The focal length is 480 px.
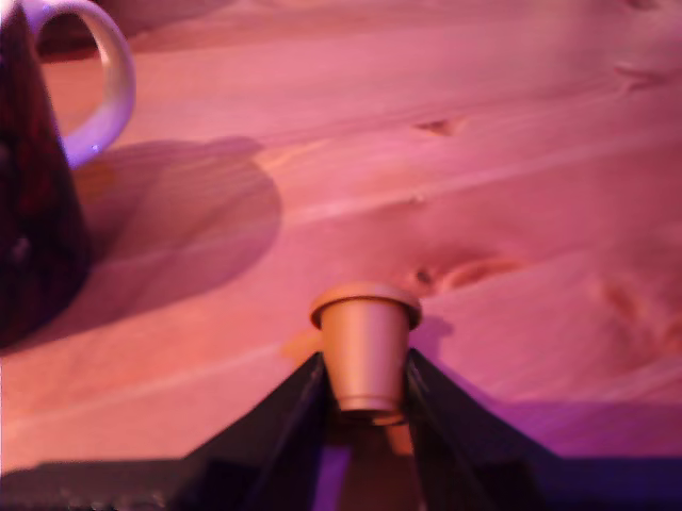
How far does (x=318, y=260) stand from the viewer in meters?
0.163

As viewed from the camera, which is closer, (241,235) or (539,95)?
(241,235)

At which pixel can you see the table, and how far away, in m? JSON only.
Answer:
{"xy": [510, 160], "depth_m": 0.212}

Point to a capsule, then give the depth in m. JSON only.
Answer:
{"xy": [363, 345], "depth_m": 0.118}

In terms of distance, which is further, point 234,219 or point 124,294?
point 234,219

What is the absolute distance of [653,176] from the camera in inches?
8.39

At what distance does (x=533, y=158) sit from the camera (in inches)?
8.41

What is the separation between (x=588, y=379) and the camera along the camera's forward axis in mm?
144

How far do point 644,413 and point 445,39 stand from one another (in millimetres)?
226

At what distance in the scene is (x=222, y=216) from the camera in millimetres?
172

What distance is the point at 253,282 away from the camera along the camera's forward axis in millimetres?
155

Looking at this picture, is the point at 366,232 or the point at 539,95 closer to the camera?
the point at 366,232

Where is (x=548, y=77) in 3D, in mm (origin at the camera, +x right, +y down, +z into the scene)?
(113, -98, 265)

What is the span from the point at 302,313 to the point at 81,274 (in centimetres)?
6.6

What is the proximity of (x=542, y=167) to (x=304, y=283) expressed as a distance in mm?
122

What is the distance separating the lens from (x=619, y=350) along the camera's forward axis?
15.1 centimetres

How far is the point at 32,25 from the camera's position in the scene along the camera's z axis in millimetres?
120

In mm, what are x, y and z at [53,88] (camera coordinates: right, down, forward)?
(-125, -74, 214)

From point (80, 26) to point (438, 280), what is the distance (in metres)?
0.229
